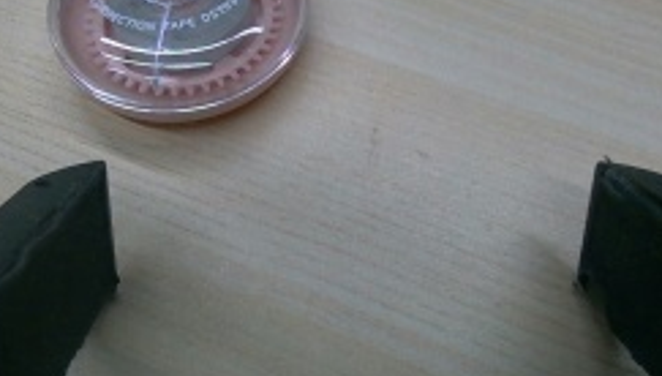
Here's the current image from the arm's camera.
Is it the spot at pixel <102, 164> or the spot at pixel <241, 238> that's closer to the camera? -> The spot at pixel <102, 164>
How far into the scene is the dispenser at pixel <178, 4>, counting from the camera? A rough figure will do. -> About 11 cm
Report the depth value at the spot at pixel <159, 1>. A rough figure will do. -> About 11 cm
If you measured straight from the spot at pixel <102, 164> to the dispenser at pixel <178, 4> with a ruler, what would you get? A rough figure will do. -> About 4 cm
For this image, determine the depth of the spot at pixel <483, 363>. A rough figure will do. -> About 10 cm
